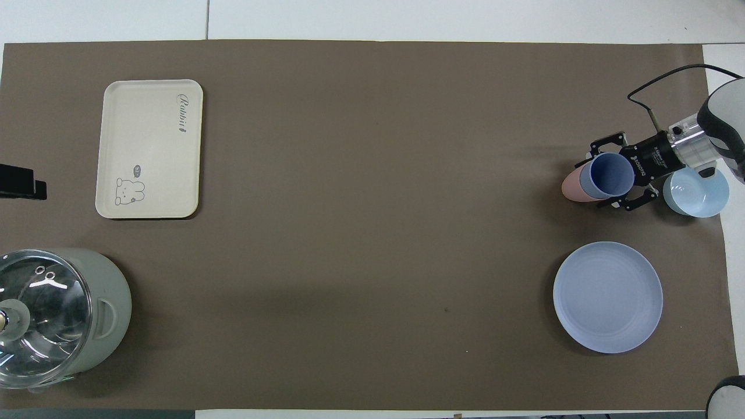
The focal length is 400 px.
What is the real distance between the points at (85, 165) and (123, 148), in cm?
9.3
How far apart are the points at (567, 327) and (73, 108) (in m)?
1.160
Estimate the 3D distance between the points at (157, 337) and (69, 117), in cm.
52.4
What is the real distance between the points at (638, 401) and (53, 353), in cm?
113.2
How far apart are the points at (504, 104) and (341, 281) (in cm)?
52.8
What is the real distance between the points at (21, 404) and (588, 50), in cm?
141.5
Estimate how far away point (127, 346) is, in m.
0.818
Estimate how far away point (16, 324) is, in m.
0.662
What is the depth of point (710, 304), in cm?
83.7
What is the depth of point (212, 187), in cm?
85.8
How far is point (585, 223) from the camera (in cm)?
85.1
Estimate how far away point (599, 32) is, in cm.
90.7
